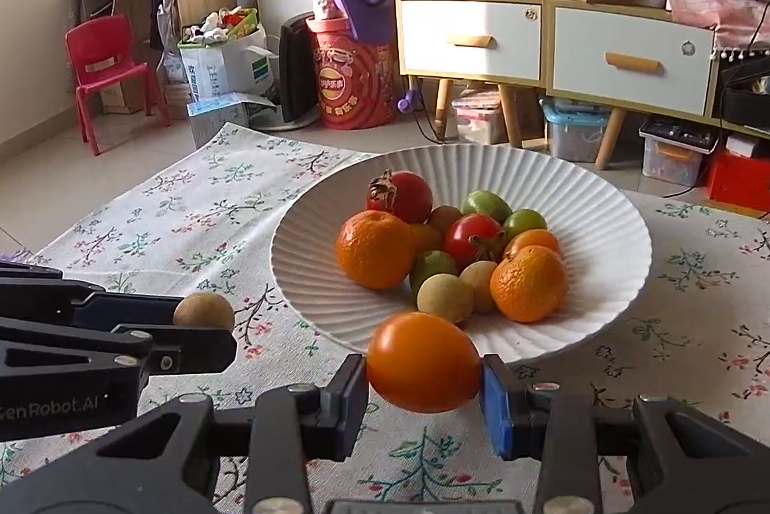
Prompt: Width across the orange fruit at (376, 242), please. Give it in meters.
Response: About 0.041 meters

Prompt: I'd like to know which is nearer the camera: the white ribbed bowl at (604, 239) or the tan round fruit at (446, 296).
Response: The tan round fruit

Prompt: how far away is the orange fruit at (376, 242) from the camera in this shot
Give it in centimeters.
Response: About 24.6 centimeters

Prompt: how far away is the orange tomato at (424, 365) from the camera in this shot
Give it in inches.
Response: About 5.1 inches

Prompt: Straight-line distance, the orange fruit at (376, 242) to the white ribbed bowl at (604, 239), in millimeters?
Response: About 128 millimeters

